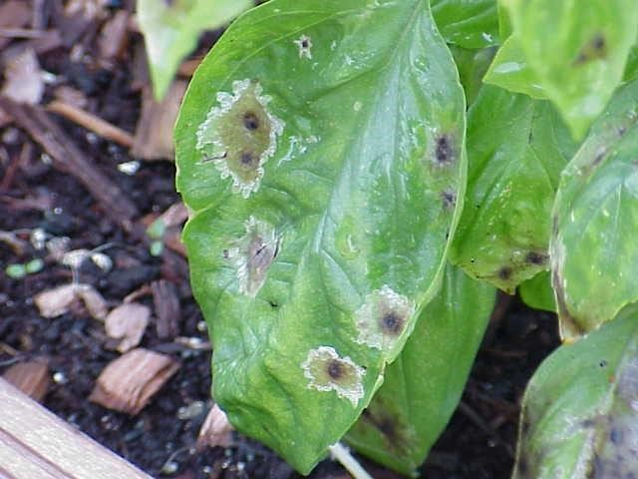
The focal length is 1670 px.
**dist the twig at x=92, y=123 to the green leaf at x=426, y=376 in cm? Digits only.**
16

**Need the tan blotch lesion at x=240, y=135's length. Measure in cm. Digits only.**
2

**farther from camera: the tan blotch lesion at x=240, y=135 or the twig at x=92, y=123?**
twig

